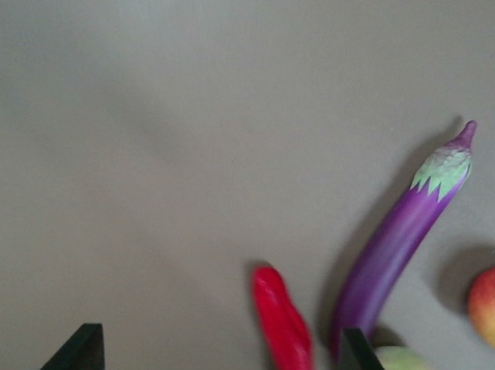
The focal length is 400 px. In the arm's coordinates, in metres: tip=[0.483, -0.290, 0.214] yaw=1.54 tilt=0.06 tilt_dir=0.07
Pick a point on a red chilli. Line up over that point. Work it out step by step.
Red chilli: at (284, 328)
Going straight down, the gripper lands at: (235, 230)
Offset right in the image ≈ 0.044 m
Offset up in the image ≈ -0.088 m
Image right, in the arm's axes = (cos(yaw), sin(yaw)) = (cos(1.54), sin(1.54)) = (0.031, 1.000)
Image up, in the arm's axes = (-sin(yaw), cos(yaw)) = (-1.000, 0.031)
Move = offset right × image right + offset up × image up = 0.044 × (0.031, 1.000) + (-0.088) × (-1.000, 0.031) = (0.089, 0.041) m
Target = tip + move = (0.483, -0.290) + (0.089, 0.041) = (0.572, -0.249) m
Length of the move = √(0.089² + 0.041²) = 0.098 m
Lined up before moving (within 0.02 m)? 0.098 ≥ 0.02, so no
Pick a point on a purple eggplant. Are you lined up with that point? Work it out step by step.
Purple eggplant: at (390, 248)
Going straight down, the gripper lands at: (235, 230)
Offset right in the image ≈ 0.137 m
Offset up in the image ≈ -0.014 m
Image right, in the arm's axes = (cos(yaw), sin(yaw)) = (cos(1.54), sin(1.54)) = (0.031, 1.000)
Image up, in the arm's axes = (-sin(yaw), cos(yaw)) = (-1.000, 0.031)
Move = offset right × image right + offset up × image up = 0.137 × (0.031, 1.000) + (-0.014) × (-1.000, 0.031) = (0.018, 0.137) m
Target = tip + move = (0.483, -0.290) + (0.018, 0.137) = (0.501, -0.153) m
Length of the move = √(0.018² + 0.137²) = 0.138 m
Lined up (within 0.02 m)? 0.138 ≥ 0.02, so no
